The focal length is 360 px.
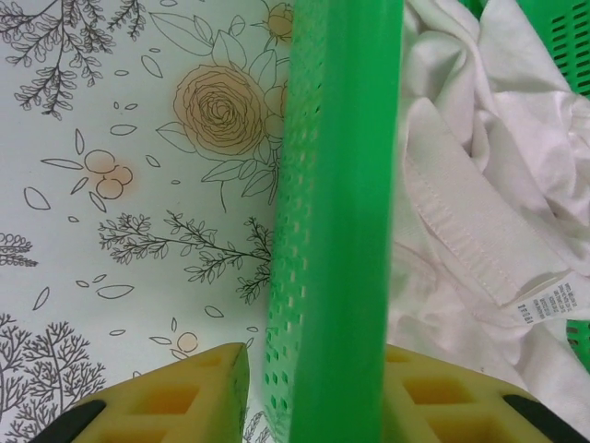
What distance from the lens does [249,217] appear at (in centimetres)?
15.1

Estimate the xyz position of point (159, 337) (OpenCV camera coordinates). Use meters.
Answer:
(-0.050, 0.042, 0.129)

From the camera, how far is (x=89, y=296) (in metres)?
0.120

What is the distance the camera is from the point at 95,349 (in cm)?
11.9

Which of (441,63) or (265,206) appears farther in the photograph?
(441,63)

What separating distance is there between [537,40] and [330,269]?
0.778 ft

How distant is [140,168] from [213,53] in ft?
0.191

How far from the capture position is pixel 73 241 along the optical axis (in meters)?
0.119

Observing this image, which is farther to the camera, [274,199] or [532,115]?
[532,115]

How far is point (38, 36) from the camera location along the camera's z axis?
120 millimetres

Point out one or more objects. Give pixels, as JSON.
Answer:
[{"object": "basket", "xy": [332, 185]}]

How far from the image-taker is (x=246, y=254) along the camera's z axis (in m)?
0.148

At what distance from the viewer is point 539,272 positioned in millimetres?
164

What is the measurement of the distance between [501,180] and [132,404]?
0.627ft

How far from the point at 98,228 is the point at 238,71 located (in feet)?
0.281

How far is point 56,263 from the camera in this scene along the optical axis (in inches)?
4.59

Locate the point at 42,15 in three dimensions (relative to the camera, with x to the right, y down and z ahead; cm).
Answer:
(-8.7, -7.0, 12.1)

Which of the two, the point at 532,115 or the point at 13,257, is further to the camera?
the point at 532,115
